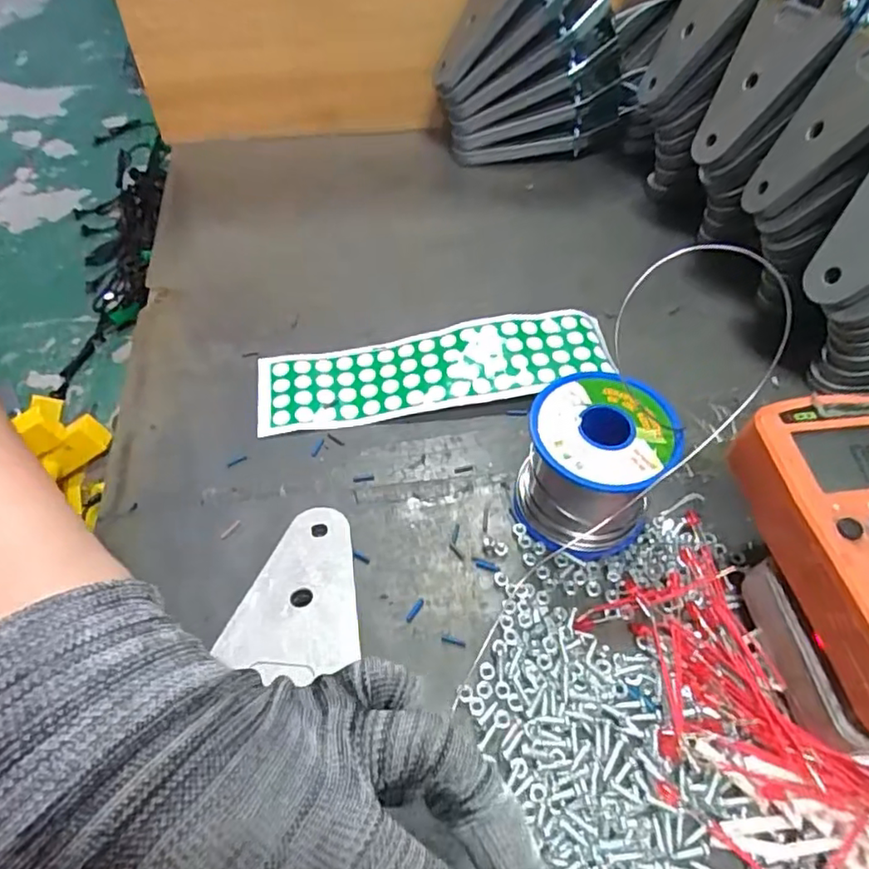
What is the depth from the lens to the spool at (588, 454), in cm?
29.5
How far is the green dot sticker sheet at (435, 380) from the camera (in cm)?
37.0
